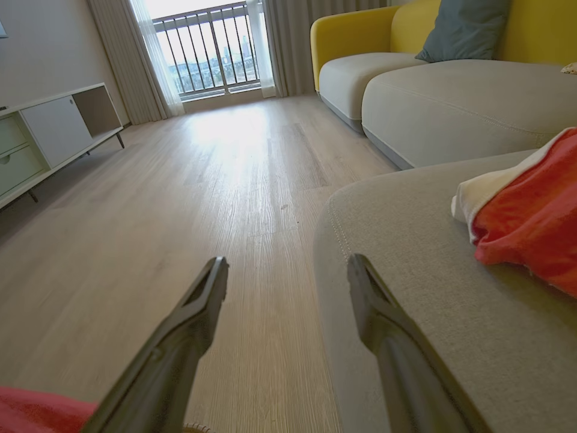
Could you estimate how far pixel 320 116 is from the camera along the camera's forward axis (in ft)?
7.234

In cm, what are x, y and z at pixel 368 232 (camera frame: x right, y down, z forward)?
(9.4, 1.9, 35.0)

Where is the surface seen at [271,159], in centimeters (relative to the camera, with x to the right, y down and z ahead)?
(-9.4, -31.2, 161.9)

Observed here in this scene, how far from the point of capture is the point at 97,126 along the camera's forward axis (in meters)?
2.068

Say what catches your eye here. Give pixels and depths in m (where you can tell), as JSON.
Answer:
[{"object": "balcony window", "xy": [207, 48]}, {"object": "seat", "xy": [441, 313], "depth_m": 0.232}, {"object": "blue cushion", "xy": [463, 30], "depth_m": 1.309}]

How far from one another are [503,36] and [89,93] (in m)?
2.431

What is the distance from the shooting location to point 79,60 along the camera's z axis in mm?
2488

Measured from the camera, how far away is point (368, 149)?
1.502 m

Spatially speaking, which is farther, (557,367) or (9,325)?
(9,325)

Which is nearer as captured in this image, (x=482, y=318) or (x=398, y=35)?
(x=482, y=318)

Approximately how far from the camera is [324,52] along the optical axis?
245.0 centimetres

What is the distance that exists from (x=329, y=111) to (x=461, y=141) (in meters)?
1.693

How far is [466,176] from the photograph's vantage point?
39.2 centimetres

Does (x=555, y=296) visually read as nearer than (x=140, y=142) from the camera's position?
Yes

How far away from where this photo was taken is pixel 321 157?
4.952 ft

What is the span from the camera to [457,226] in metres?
0.304

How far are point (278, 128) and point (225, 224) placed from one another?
1.235 meters

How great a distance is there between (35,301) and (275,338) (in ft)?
2.625
